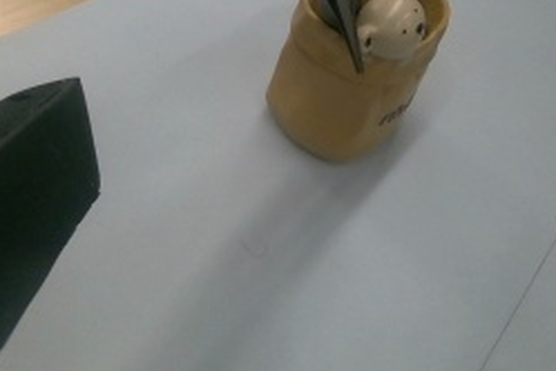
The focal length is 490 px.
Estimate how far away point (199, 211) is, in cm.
23.2
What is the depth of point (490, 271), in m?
0.243
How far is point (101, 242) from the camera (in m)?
0.215
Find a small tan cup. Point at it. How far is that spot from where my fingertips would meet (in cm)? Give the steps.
Where the fingertips would meet: pixel (327, 119), depth ≈ 10.8 cm
Small tan cup: pixel (336, 108), depth ≈ 23.2 cm
Ahead = object depth - fingertip depth = 23.2 - 10.8 = 12.4 cm
Right of the fingertips ≈ 1.0 cm
Down from the fingertips ≈ -1.1 cm
Straight-line distance = √(ahead² + right² + down²) = √(12.4² + 1.0² + (-1.1)²) = 12.5 cm
